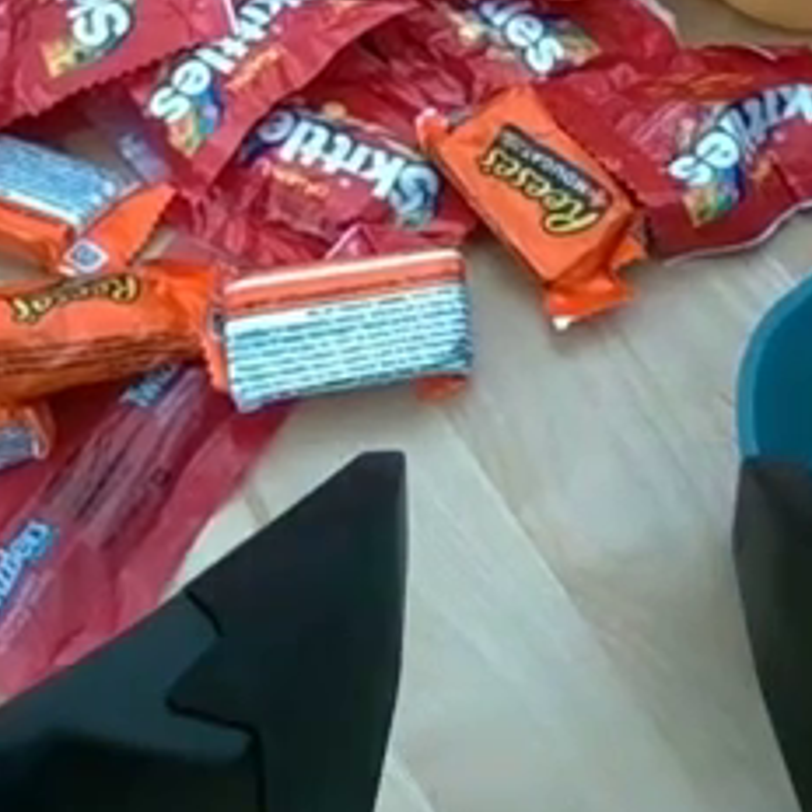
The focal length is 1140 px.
Guess how far the orange wrapper @ (540, 187) is from the lens.
A: 27.7 centimeters B: 45.6 centimeters

A: 27.7 centimeters

How wide do my fingers need to spread to hold the orange wrapper @ (540, 187)?
A: 1.6 centimeters B: 0.9 centimeters C: 2.9 centimeters

C: 2.9 centimeters

